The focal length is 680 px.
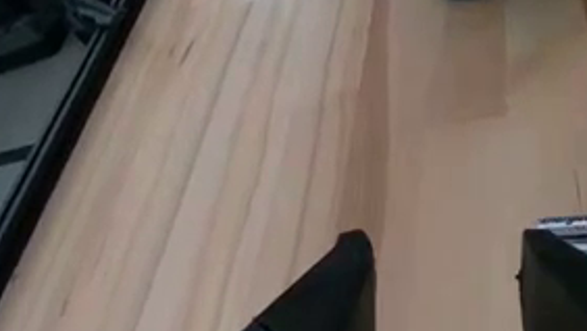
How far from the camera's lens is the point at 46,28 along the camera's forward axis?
279.1 cm

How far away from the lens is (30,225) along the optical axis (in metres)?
0.501

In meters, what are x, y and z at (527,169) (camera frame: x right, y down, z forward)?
(0.113, 0.002, 0.314)

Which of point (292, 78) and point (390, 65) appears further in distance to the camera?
point (292, 78)

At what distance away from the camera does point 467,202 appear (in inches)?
12.68

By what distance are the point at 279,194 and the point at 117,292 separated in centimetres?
11.3

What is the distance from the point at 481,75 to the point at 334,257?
0.973 ft

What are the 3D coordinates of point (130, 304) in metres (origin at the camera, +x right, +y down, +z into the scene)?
(-0.092, 0.080, 0.401)

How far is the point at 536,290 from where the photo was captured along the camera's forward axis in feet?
0.296

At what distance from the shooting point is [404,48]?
41.5cm

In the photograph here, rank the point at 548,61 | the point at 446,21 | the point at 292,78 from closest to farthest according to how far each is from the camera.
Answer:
1. the point at 548,61
2. the point at 446,21
3. the point at 292,78

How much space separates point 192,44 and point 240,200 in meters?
0.192

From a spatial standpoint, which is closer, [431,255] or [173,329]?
[431,255]

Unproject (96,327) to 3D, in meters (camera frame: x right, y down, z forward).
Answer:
(-0.111, 0.093, 0.405)

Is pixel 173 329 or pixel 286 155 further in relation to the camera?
pixel 286 155

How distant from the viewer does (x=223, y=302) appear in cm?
36.5

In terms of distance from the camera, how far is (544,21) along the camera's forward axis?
14.46 inches

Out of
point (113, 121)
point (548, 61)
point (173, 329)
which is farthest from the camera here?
point (113, 121)

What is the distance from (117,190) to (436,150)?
234 millimetres

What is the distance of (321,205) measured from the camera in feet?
1.220

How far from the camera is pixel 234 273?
0.374 metres

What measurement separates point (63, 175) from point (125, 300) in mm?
159

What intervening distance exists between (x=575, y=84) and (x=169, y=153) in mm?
271
